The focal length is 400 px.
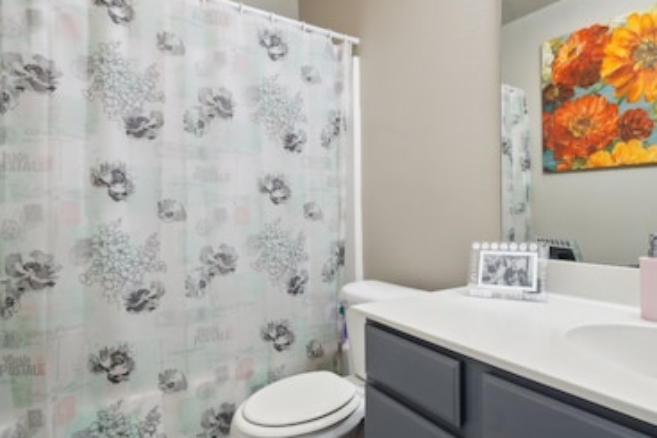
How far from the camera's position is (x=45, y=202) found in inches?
58.8

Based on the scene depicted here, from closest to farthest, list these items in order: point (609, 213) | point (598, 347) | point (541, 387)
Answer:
point (541, 387) < point (598, 347) < point (609, 213)

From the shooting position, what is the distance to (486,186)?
1.33 meters

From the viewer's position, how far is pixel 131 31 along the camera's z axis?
161 centimetres

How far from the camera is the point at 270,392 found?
57.6 inches

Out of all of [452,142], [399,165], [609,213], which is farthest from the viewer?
[399,165]

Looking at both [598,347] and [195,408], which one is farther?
[195,408]

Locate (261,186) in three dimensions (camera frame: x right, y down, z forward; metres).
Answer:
(-0.26, -0.14, 1.81)

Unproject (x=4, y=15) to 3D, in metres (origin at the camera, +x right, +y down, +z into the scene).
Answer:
(-1.00, -0.65, 1.46)

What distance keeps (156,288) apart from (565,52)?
1.64m

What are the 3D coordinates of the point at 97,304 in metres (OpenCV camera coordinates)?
(-0.78, 0.30, 1.57)

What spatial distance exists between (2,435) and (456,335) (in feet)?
4.90

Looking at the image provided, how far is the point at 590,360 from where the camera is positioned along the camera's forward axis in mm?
649

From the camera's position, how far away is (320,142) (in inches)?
76.0

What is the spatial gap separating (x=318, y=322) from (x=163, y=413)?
0.69 metres

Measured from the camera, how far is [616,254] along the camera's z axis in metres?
0.97

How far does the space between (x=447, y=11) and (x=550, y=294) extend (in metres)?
1.11

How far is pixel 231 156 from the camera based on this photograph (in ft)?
5.76

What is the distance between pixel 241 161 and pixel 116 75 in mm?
516

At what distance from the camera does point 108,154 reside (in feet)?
5.15

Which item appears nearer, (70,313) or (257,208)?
(70,313)

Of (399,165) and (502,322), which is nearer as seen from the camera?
(502,322)

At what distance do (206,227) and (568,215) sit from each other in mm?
1342
